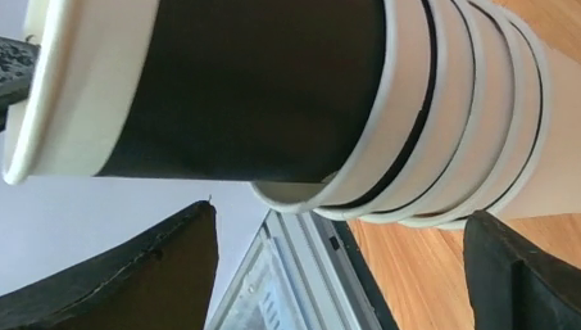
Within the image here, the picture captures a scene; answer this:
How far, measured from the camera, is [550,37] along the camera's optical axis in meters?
0.295

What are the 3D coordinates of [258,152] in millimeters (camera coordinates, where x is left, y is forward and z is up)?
(7, 134, 3)

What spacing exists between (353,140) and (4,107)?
98 millimetres

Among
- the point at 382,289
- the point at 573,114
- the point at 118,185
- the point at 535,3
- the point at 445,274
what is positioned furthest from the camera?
the point at 118,185

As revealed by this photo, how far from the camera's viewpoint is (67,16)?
98 mm

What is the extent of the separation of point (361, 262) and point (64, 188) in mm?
248

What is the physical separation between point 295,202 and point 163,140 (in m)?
0.054

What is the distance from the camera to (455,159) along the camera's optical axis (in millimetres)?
160

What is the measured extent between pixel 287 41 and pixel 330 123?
0.025m

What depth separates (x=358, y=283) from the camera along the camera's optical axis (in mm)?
451

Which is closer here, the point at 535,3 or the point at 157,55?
the point at 157,55

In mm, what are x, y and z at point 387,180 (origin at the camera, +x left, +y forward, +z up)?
(-28, 157, -4)

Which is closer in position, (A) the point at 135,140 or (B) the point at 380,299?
(A) the point at 135,140

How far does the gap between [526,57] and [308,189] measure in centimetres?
8.3

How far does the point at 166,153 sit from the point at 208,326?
1.963 feet

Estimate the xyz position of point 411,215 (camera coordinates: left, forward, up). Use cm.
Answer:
(-4.0, 17.6, -1.6)

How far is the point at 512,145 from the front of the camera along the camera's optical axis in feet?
0.554

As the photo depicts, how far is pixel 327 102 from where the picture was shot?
13.3cm

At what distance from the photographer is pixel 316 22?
125 millimetres

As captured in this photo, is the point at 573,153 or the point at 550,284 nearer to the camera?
the point at 550,284

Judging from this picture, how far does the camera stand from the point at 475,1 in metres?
0.171

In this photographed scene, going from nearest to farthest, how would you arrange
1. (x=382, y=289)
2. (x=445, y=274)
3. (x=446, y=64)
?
(x=446, y=64) < (x=445, y=274) < (x=382, y=289)

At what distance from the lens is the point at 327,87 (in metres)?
0.131
